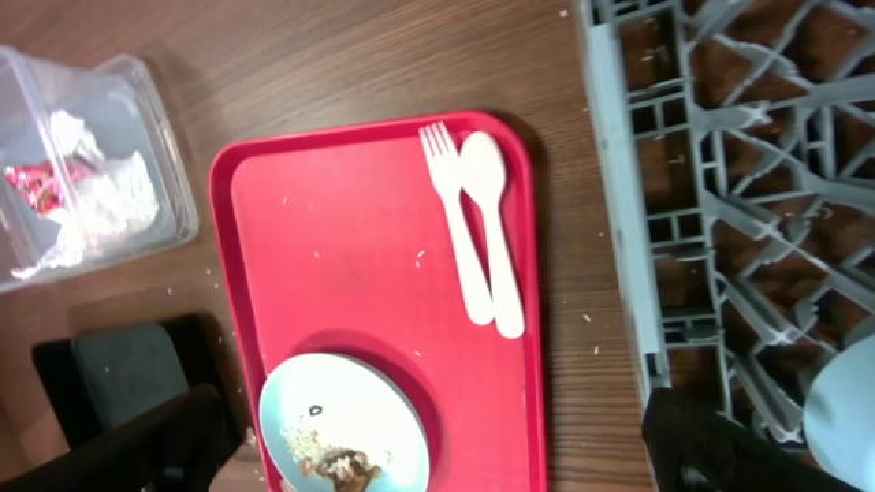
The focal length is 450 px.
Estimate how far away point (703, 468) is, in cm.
7.6
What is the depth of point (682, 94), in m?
0.264
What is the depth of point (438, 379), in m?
0.385
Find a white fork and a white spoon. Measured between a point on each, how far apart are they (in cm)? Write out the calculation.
White fork: at (439, 148), depth ≈ 32.8 cm
White spoon: at (484, 175), depth ≈ 32.3 cm
Difference across the image ≈ 3.9 cm
Depth difference = 32.8 - 32.3 = 0.5 cm
Total distance = √(difference across the image² + depth difference²) = √(3.9² + 0.5²) = 3.9 cm
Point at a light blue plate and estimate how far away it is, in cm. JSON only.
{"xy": [330, 395], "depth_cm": 42.2}
